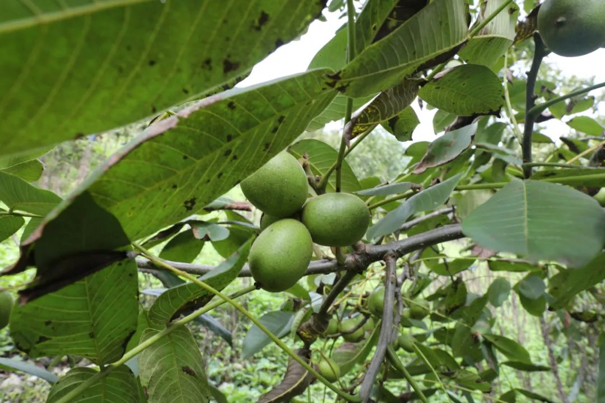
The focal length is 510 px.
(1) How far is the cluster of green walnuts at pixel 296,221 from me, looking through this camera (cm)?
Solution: 36.0 centimeters
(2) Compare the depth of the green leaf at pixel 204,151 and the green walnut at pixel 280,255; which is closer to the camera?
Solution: the green leaf
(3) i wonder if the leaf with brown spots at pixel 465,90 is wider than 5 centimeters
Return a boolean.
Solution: false
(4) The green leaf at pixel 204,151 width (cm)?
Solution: 8.3 centimeters
